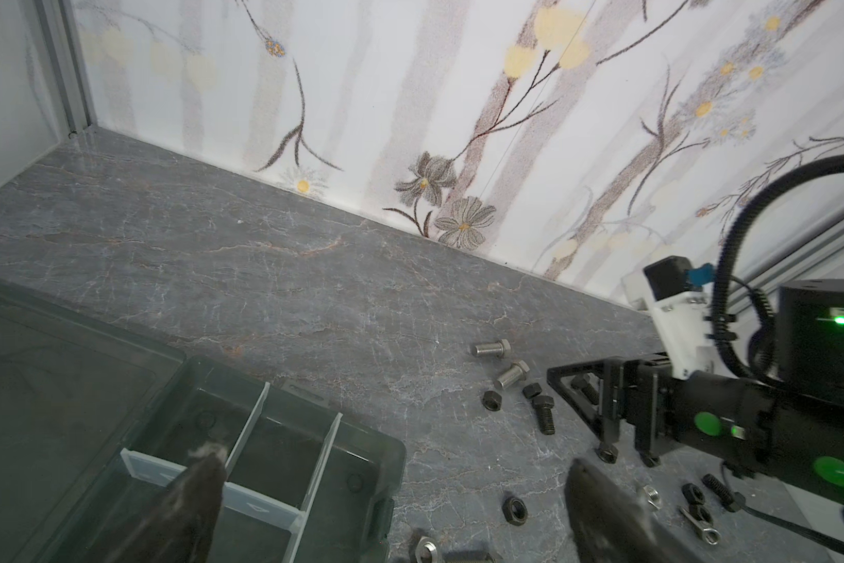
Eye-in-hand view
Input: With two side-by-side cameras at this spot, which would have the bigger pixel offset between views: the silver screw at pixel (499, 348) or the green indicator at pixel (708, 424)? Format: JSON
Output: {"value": "the green indicator"}
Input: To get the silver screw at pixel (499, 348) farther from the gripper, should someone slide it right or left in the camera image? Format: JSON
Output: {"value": "right"}
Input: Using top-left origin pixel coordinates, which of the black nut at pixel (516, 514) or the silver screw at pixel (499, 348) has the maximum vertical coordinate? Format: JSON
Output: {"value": "the black nut"}
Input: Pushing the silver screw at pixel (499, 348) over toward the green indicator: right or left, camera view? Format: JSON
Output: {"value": "right"}
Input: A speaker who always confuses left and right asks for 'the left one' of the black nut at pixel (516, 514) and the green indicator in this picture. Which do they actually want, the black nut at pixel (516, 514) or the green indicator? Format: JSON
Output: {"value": "the green indicator"}
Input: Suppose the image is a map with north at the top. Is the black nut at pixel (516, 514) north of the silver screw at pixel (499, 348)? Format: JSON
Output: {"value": "no"}
